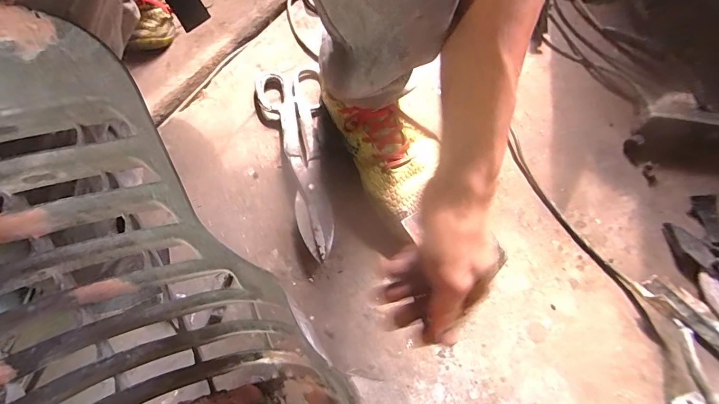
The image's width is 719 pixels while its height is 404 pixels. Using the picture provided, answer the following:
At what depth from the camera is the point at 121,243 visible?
24.4 centimetres

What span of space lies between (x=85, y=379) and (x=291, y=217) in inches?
9.79

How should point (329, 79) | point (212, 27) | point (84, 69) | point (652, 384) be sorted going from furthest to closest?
point (212, 27) > point (652, 384) > point (329, 79) > point (84, 69)

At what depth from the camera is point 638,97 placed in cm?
53.9

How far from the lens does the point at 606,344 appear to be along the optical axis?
409mm

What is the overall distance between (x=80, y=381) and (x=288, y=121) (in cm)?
35.4

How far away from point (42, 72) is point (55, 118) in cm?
2.5

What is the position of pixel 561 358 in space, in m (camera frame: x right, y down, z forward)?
(0.215, 0.167, 0.402)

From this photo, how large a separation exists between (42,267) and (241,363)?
150 mm

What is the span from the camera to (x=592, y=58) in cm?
59.6

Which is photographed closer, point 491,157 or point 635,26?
point 491,157

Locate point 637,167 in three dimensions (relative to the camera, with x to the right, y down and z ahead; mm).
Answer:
(377, -47, 510)

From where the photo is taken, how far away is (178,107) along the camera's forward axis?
1.782 ft

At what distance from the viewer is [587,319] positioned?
420 millimetres

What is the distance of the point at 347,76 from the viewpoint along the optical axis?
335 mm

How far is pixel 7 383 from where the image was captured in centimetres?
25.4

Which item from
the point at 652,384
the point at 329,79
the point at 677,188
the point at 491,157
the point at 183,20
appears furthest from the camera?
the point at 677,188

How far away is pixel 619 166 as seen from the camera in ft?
1.689

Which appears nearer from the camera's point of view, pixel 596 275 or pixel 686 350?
pixel 686 350

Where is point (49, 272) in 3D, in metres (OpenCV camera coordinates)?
(-0.202, 0.046, 0.245)

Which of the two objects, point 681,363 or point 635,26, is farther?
point 635,26

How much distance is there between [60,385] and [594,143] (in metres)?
0.635

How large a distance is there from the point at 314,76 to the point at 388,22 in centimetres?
33.6
